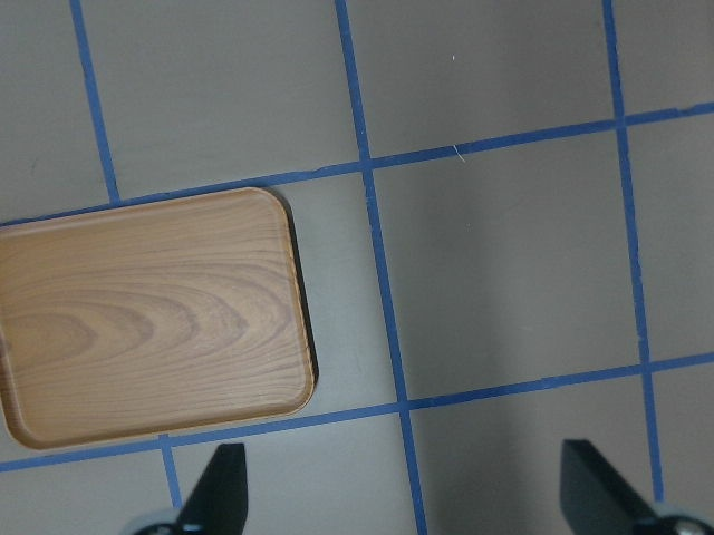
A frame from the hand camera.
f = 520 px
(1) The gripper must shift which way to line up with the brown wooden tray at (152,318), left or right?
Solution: Left
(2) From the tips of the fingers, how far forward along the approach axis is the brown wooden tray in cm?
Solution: 34.3 cm
